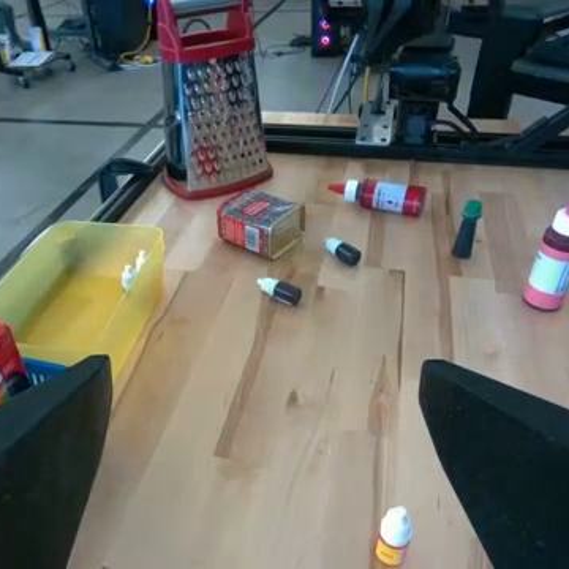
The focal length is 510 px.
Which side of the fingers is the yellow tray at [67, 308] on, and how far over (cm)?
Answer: 15.4 centimeters to the left
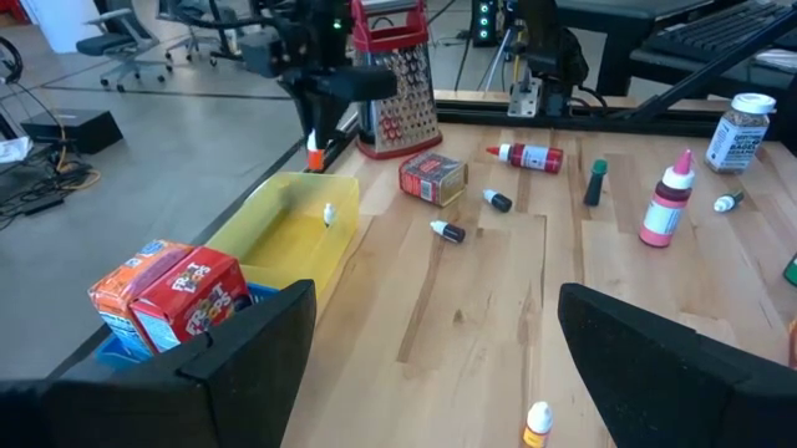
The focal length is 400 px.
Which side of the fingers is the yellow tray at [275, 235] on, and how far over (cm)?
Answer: 16.5 centimeters to the left
